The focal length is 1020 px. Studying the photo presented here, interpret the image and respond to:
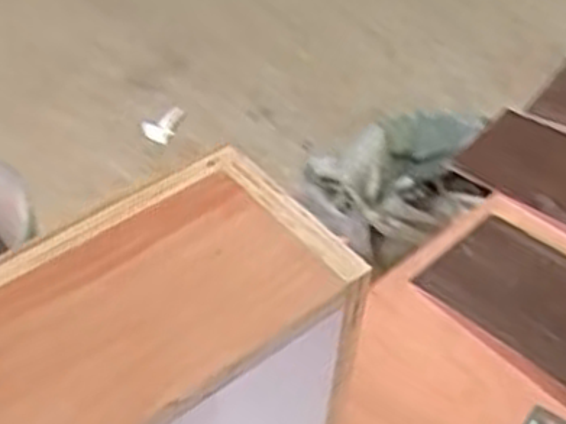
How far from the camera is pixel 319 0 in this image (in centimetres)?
226.8

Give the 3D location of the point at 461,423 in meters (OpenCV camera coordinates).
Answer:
(0.177, 0.209, 1.015)

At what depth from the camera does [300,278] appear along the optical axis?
0.581m

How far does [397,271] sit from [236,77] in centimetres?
106.9

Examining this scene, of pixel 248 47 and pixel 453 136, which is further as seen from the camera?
pixel 248 47

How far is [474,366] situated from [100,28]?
1.392m

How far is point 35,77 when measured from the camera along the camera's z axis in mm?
2016

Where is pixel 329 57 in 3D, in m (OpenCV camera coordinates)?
(0.098, -0.326, 2.126)

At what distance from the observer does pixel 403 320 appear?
1.099 m

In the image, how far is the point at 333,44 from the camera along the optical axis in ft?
7.120

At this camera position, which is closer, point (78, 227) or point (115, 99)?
point (78, 227)

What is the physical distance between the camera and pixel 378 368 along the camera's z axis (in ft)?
3.482

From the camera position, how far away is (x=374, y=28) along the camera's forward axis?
7.071 ft

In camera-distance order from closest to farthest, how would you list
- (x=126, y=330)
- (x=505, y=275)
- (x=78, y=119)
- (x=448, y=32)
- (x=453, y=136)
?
(x=126, y=330) → (x=505, y=275) → (x=453, y=136) → (x=78, y=119) → (x=448, y=32)

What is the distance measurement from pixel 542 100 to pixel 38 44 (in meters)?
1.156

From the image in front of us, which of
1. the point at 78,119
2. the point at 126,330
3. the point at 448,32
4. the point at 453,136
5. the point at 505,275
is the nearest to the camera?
the point at 126,330

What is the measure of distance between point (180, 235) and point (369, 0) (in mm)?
1700

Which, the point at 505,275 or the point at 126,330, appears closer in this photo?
the point at 126,330

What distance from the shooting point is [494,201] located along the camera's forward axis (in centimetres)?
122.5

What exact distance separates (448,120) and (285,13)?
874 millimetres

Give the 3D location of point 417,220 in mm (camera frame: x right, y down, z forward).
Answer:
(195, 12, 1471)

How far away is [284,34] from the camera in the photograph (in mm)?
2227

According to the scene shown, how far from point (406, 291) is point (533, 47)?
108.0 cm
